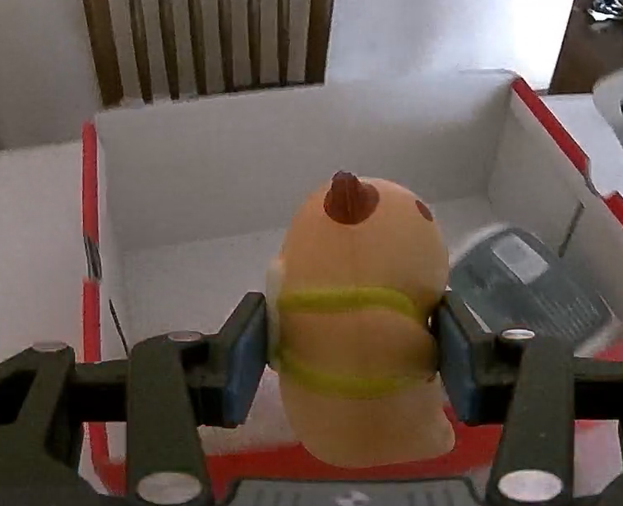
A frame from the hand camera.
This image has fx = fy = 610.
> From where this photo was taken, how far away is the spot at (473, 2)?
I'd estimate 1.182 metres.
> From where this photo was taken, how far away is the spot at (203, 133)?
I'd estimate 0.352 metres.
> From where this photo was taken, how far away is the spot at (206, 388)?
I'd estimate 0.102 metres.
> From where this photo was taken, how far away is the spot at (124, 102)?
I'd estimate 1.024 metres.
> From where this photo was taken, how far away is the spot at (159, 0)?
I'd estimate 0.942 metres.
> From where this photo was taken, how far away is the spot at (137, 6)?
I'd estimate 0.920 metres.
